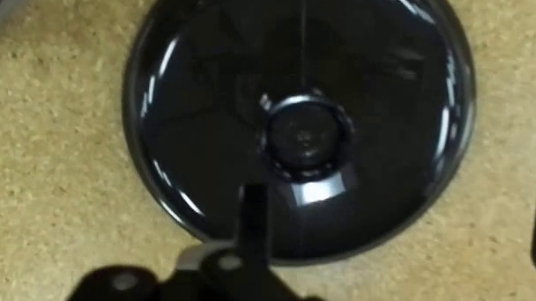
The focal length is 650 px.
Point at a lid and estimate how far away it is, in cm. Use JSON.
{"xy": [300, 91], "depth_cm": 22.5}
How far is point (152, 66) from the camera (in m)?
0.221
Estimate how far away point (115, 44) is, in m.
0.223
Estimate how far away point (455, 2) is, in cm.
22.2
